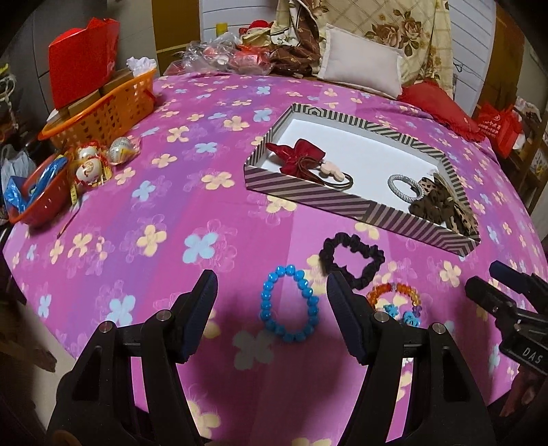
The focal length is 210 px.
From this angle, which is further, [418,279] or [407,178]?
[407,178]

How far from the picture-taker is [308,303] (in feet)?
0.568

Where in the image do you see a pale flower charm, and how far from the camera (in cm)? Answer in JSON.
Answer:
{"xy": [334, 171], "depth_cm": 26.8}

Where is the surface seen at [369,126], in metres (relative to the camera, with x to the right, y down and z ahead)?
(0.186, -0.184, 0.336)

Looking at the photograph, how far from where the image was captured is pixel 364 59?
0.667 m

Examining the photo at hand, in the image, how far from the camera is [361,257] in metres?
0.204

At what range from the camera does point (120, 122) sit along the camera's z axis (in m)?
0.344

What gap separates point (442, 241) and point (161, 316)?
288mm

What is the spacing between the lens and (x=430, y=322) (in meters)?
0.156

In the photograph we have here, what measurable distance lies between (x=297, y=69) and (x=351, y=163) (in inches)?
28.07

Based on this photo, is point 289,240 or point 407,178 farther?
point 407,178

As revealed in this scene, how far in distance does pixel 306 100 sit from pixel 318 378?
21.75 inches

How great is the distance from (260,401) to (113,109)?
0.528 meters

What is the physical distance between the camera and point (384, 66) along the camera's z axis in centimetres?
66.3

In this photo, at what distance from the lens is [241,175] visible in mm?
275

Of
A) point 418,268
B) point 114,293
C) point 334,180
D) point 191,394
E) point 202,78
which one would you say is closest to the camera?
point 191,394

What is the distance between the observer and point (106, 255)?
19.2cm

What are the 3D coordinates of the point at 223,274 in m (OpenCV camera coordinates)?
(-0.045, 0.046, 0.190)
